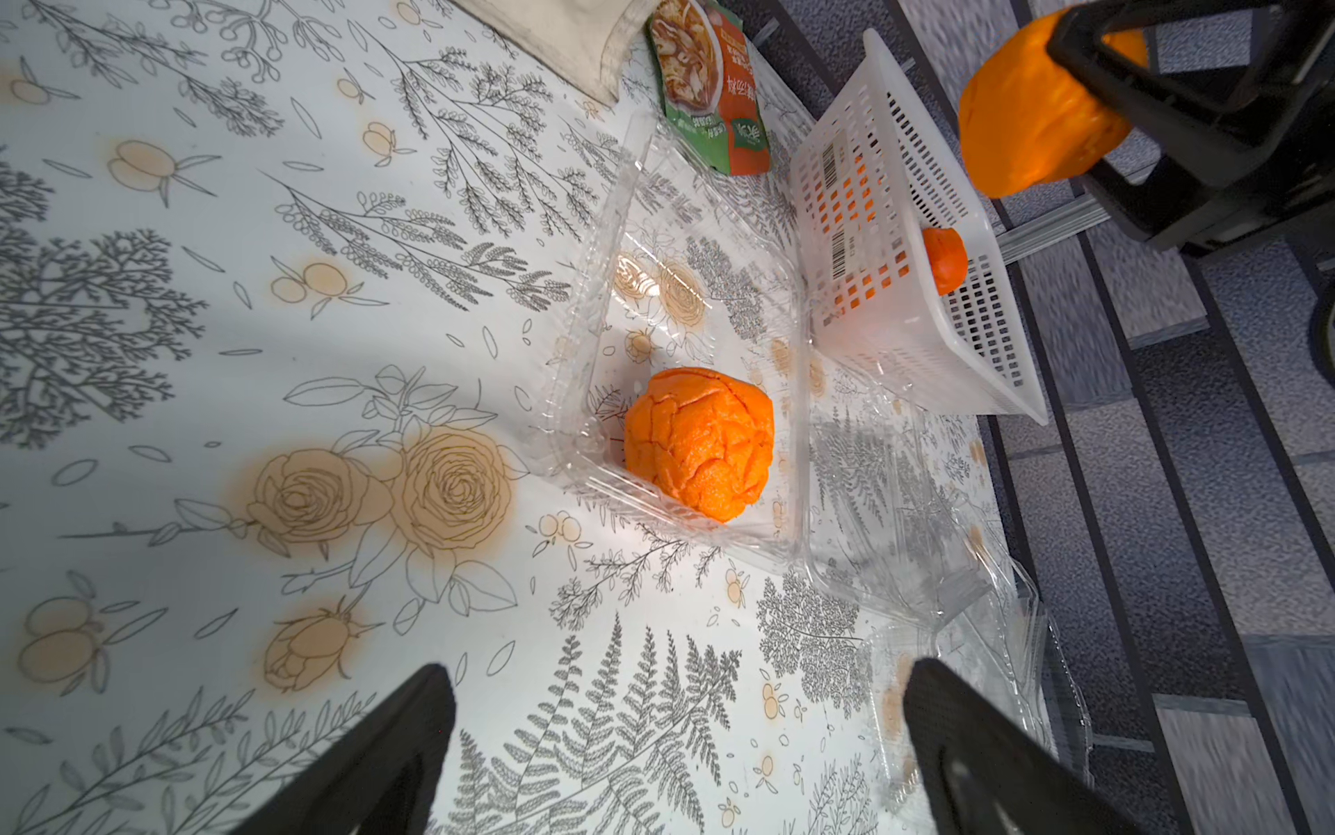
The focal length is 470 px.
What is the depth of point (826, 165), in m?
0.382
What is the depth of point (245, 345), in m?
0.136
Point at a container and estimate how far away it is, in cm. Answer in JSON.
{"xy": [683, 288], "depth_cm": 29.0}
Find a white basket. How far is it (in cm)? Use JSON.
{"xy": [943, 349], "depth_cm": 31.2}
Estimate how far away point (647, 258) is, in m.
0.274
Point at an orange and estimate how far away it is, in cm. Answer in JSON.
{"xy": [701, 419], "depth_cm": 18.9}
